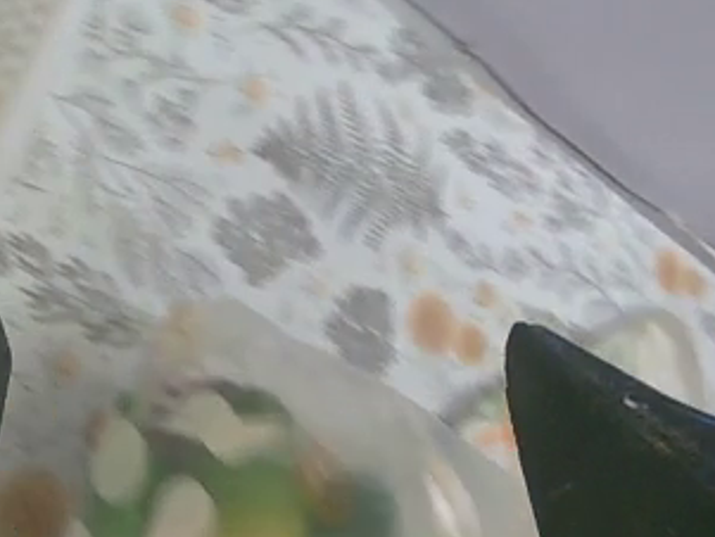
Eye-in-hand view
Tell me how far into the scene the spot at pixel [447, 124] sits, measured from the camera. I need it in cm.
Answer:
Approx. 64.4 centimeters
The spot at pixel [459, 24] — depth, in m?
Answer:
Approx. 0.668 meters
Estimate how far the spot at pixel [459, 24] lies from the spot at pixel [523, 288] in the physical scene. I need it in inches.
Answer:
Approx. 7.6 inches
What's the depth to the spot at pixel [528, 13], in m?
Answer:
Approx. 0.641 meters
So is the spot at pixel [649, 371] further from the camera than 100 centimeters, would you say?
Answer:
No
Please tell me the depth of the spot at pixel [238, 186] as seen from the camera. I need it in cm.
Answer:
Approx. 52.1 centimeters
